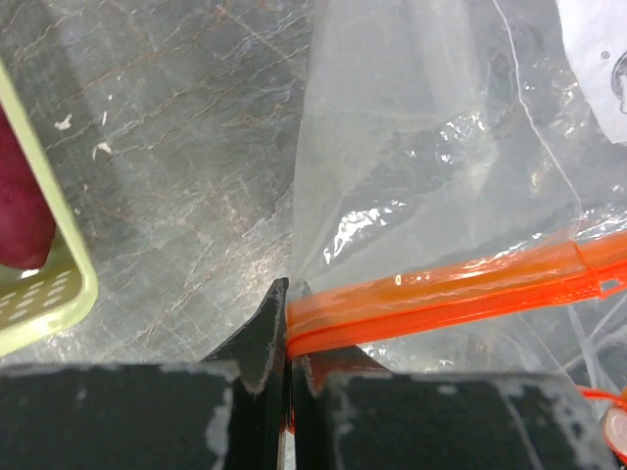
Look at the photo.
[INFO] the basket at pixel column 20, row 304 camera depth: 7.8 inches
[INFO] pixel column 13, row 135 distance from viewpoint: 7.8 inches
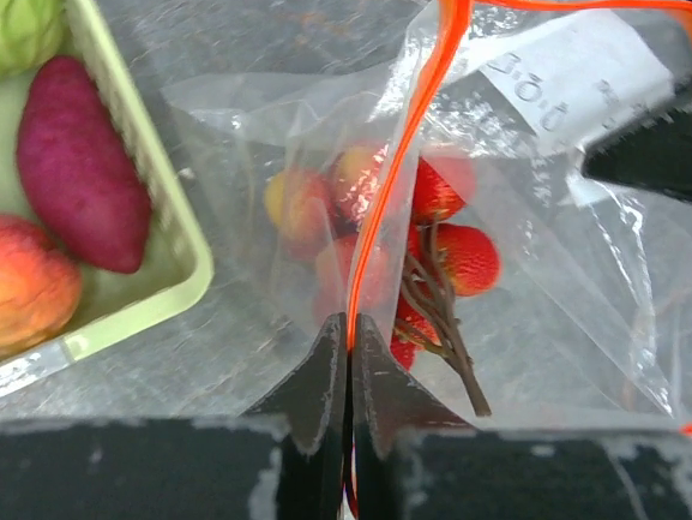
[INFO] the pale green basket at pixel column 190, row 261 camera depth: 9.3 inches
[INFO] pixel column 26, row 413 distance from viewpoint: 10.5 inches
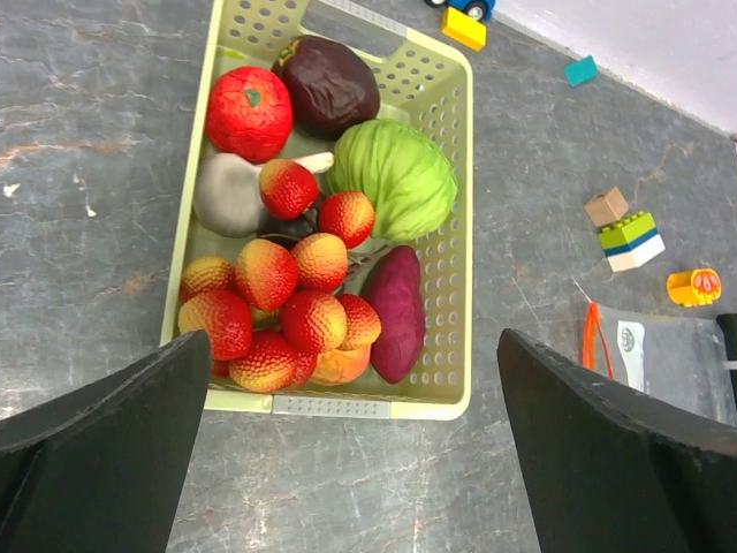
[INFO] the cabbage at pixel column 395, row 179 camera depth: 13.5 inches
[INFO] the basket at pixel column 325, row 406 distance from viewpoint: 11.8 inches
